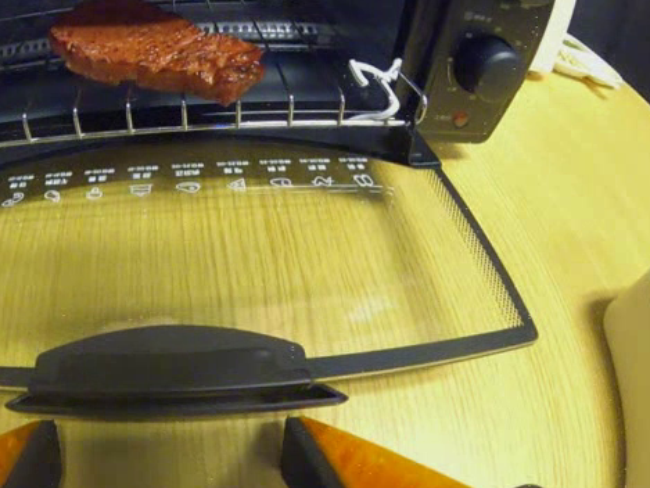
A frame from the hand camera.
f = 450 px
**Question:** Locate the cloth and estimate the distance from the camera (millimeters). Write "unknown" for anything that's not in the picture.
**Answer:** unknown

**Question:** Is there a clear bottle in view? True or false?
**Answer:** false

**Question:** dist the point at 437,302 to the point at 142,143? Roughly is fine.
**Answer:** 183 millimetres

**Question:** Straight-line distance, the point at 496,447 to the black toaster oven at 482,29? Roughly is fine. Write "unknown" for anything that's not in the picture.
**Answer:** 208 millimetres

